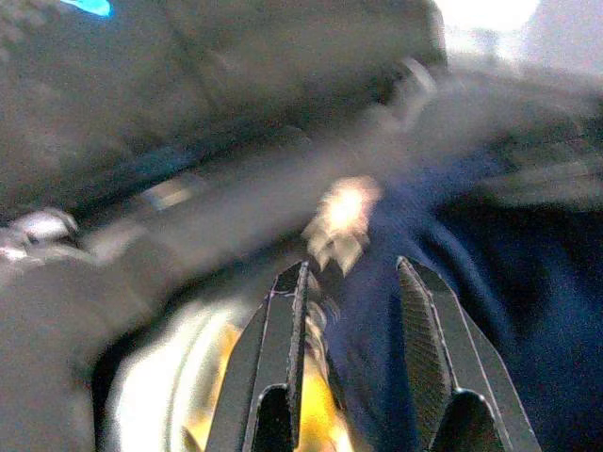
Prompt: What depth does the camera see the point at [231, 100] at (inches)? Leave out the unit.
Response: 12.3

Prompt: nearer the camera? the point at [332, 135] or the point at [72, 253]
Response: point at [72, 253]

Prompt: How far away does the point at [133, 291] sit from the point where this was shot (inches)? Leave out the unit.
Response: 11.8

